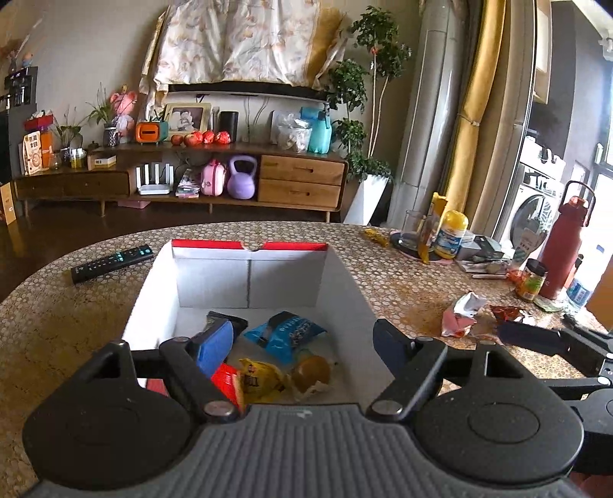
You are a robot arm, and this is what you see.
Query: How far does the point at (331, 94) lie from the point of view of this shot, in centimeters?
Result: In this image, the depth of the point at (331, 94) is roughly 152.5 cm.
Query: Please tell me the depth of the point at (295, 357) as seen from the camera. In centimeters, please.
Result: In camera coordinates, the point at (295, 357) has a depth of 31.0 cm.
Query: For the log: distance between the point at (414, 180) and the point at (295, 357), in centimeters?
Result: The estimated distance from the point at (295, 357) to the point at (414, 180) is 164.6 cm.
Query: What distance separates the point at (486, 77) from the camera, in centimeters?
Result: The point at (486, 77) appears at a camera distance of 117.9 cm.
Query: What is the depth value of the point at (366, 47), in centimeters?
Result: The camera sees the point at (366, 47) at a depth of 141.5 cm.
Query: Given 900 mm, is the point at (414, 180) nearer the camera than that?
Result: No
